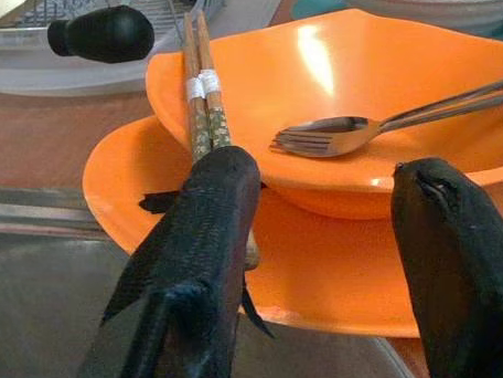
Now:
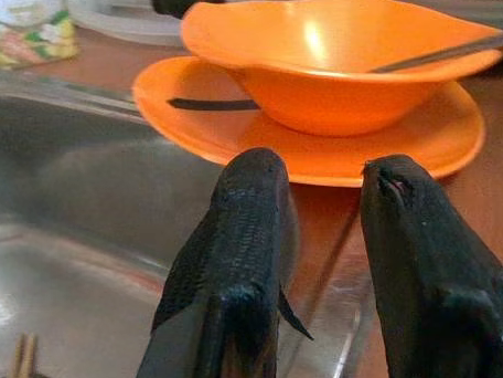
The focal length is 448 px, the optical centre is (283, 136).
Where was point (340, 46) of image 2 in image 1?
[330, 82]
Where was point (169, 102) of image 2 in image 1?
[141, 207]
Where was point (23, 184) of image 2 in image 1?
out of view
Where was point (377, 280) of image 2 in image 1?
on the gripper
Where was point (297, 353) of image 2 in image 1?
out of view
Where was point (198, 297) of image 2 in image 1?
on the gripper
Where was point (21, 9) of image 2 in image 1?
out of view
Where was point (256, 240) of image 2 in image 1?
on the gripper
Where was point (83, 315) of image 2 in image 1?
out of view
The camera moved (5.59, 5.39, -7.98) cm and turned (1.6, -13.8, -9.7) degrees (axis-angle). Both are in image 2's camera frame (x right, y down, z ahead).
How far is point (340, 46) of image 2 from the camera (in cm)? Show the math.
Match in image 1: (330, 82)
Lens distortion: small
Corrected for the turn = (330, 82) rotated by (-1.6, 13.8, 9.7) degrees = (451, 111)
Parallax in x = 451 - 340 = 111 px
Pixels from centre = 451 - 283 = 168 px
Depth = (focal length * move right - pixels from centre * move ahead) / parallax = (448 * 5.59 - 168 * (-7.98)) / 111 = (2504.32 - (-1340.64)) / 111 = 3844.96 / 111 = 34.6 cm
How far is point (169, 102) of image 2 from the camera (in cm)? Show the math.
Match in image 1: (141, 207)
Lens distortion: small
Corrected for the turn = (141, 207) rotated by (-1.6, 13.8, 9.7) degrees = (242, 201)
Parallax in y = 201 - 102 = 99 px
Pixels from centre = 201 - 136 = 65 px
Depth = (focal length * move down - pixels from centre * move ahead) / parallax = (448 * 5.39 - 65 * (-7.98)) / 99 = (2414.72 - (-518.7)) / 99 = 2933.42 / 99 = 29.6 cm
